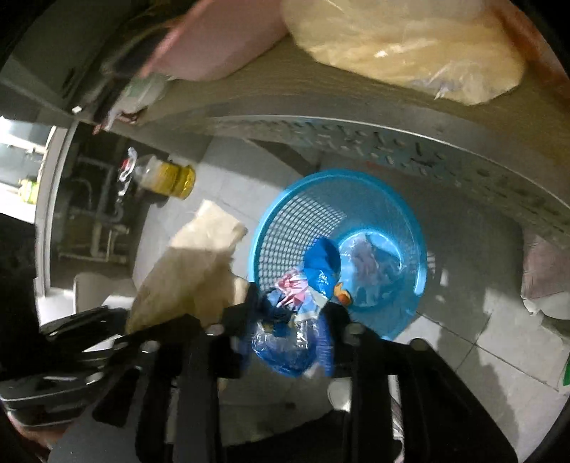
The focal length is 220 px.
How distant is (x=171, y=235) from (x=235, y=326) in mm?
1052

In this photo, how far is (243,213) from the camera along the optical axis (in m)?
0.69

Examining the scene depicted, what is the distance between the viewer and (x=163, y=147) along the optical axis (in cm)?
78.0

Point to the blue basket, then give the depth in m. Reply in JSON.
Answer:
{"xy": [420, 264], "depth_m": 0.187}

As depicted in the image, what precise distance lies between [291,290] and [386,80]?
4.90 inches

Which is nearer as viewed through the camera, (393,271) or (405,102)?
(405,102)

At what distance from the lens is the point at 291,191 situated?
30.4cm

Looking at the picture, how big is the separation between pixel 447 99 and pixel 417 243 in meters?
0.16

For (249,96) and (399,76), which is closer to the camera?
(399,76)

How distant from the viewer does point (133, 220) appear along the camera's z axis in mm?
1320

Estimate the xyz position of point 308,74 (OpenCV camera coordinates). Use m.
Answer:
(0.017, -0.104, 0.114)

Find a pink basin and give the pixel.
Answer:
(221, 39)

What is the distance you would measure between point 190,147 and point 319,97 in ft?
3.07

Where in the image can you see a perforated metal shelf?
(392, 142)

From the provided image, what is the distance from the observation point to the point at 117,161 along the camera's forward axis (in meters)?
1.02

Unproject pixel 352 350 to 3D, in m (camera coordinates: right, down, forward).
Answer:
(0.025, 0.041, 0.067)

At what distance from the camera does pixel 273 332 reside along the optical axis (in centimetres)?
11.0

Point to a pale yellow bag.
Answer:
(410, 46)

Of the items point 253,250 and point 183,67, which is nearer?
point 183,67

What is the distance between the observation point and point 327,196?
322 mm

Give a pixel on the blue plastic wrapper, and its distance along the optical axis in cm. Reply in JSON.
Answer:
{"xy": [296, 335], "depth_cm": 10.6}

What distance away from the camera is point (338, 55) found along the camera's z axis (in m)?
0.10
